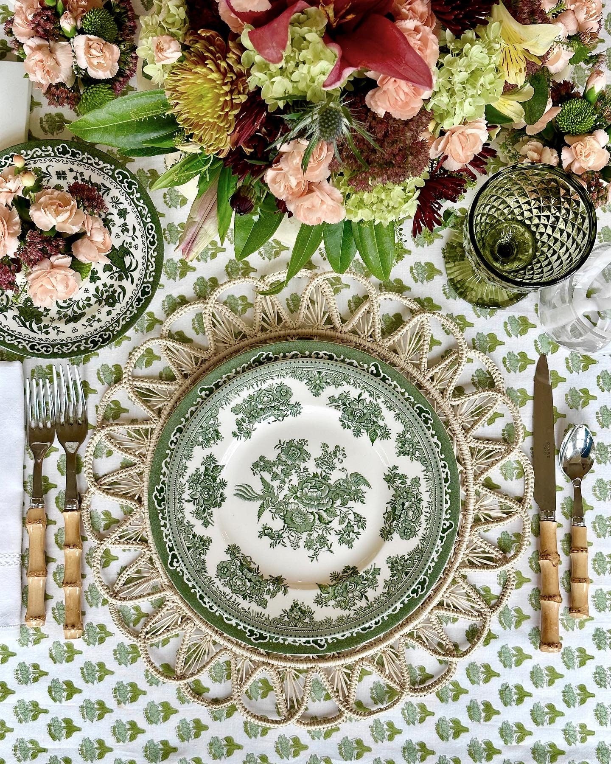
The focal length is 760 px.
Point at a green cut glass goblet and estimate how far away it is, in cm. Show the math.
Position in the image: (522, 235)
Edge pixels: (456, 292), (580, 183)
Size in the image = sqrt((580 - 456)^2 + (292 - 183)^2) = 165 px
Physical size ≈ 12.3 cm
Distance from the camera = focal length * physical size / size in the image = 760 * 12.3 / 165 = 56.7 cm
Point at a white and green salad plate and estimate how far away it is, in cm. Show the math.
Position in the image: (303, 498)
Edge pixels: (236, 638), (372, 356)
Size in the image = sqrt((372 - 236)^2 + (638 - 356)^2) = 313 px
Physical size ≈ 25.0 cm
Distance from the camera = focal length * physical size / size in the image = 760 * 25.0 / 313 = 60.7 cm
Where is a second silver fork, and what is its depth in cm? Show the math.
Position in the image: (71, 504)
Edge pixels: (68, 364), (73, 637)
Size in the image = sqrt((73 - 68)^2 + (637 - 364)^2) = 273 px
Physical size ≈ 21.6 cm
Distance from the camera = focal length * physical size / size in the image = 760 * 21.6 / 273 = 60.1 cm
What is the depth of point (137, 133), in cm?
47.6
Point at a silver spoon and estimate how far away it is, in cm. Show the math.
Position in the image: (576, 472)
Edge pixels: (576, 425), (579, 617)
Size in the image = sqrt((579 - 576)^2 + (617 - 425)^2) = 192 px
Physical size ≈ 15.5 cm
Distance from the camera = focal length * physical size / size in the image = 760 * 15.5 / 192 = 61.4 cm
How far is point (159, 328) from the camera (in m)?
0.614
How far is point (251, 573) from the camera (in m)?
0.606
